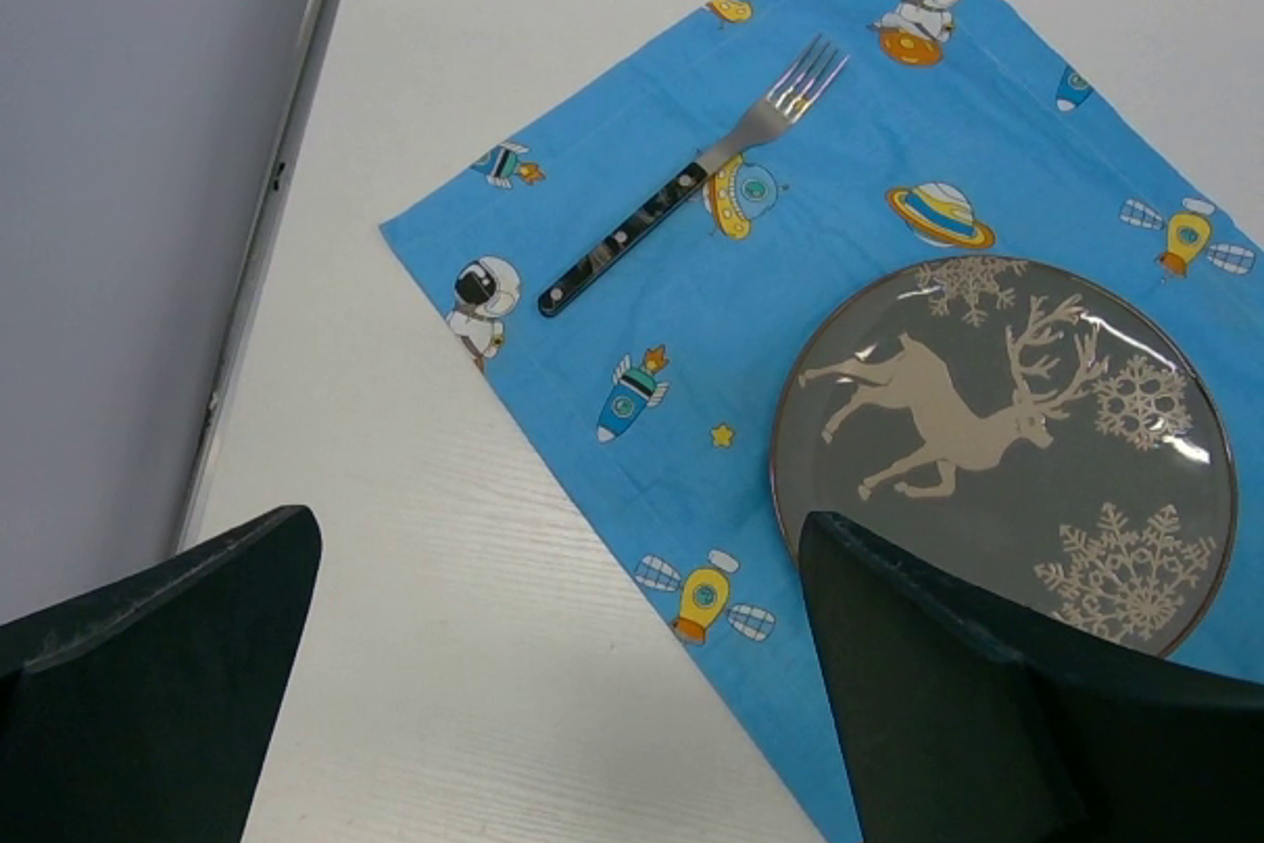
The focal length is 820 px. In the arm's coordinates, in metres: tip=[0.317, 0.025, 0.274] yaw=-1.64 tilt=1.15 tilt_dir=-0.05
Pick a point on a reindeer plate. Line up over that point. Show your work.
Reindeer plate: at (993, 451)
Spot straight below the gripper: (605, 605)
Offset right in the image ≈ 0.188 m
Offset up in the image ≈ 0.072 m
Image right, in the arm's axes = (cos(yaw), sin(yaw)) = (cos(-1.64), sin(-1.64)) = (-0.069, -0.998)
Image up, in the arm's axes = (-sin(yaw), cos(yaw)) = (0.998, -0.069)
Move = offset right × image right + offset up × image up = 0.188 × (-0.069, -0.998) + 0.072 × (0.998, -0.069) = (0.059, -0.193) m
Target = tip + move = (0.317, 0.025) + (0.059, -0.193) = (0.376, -0.168) m
Length of the move = √(0.059² + (-0.193)²) = 0.202 m
Already lined up (within 0.02 m)? 0.202 ≥ 0.02, so no
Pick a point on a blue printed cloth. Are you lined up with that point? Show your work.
Blue printed cloth: at (597, 439)
Spot straight below the gripper: (605, 605)
Offset right in the image ≈ -0.004 m
Offset up in the image ≈ 0.083 m
Image right, in the arm's axes = (cos(yaw), sin(yaw)) = (cos(-1.64), sin(-1.64)) = (-0.069, -0.998)
Image up, in the arm's axes = (-sin(yaw), cos(yaw)) = (0.998, -0.069)
Move = offset right × image right + offset up × image up = -0.004 × (-0.069, -0.998) + 0.083 × (0.998, -0.069) = (0.083, -0.002) m
Target = tip + move = (0.317, 0.025) + (0.083, -0.002) = (0.400, 0.023) m
Length of the move = √(0.083² + (-0.002)²) = 0.083 m
Lined up (within 0.02 m)? 0.083 ≥ 0.02, so no
